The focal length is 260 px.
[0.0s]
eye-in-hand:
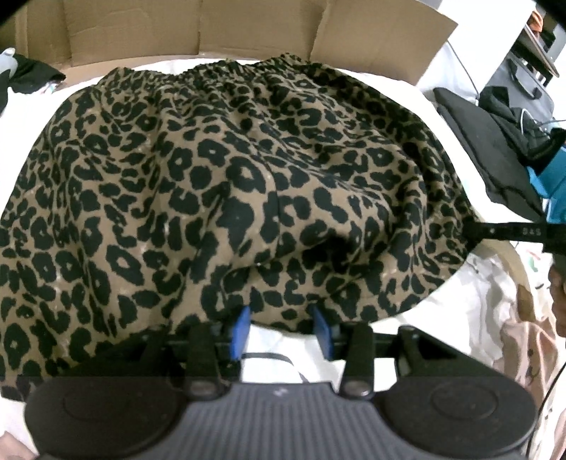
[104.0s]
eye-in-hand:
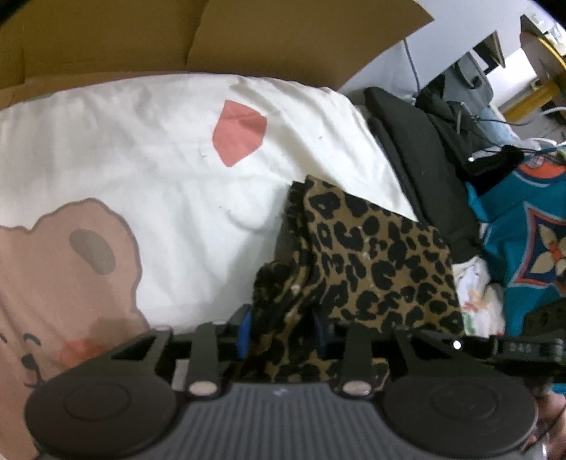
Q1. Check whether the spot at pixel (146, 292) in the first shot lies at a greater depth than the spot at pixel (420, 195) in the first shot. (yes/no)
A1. No.

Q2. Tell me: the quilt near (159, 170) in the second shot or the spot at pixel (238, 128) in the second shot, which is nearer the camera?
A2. The quilt near (159, 170) in the second shot.

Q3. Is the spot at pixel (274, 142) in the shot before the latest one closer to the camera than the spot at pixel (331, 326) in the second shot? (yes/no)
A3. No.

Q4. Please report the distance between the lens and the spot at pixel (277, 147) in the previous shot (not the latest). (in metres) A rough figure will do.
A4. 0.21 metres.

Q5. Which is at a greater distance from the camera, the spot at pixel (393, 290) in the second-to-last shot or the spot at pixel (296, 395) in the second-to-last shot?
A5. The spot at pixel (393, 290) in the second-to-last shot.

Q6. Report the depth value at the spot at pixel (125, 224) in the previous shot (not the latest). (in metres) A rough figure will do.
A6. 0.16 metres.

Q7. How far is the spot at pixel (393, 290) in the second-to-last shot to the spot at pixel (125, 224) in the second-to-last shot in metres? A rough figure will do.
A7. 0.20 metres.

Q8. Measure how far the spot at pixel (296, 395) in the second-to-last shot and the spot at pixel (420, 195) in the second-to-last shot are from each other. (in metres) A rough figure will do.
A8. 0.21 metres.

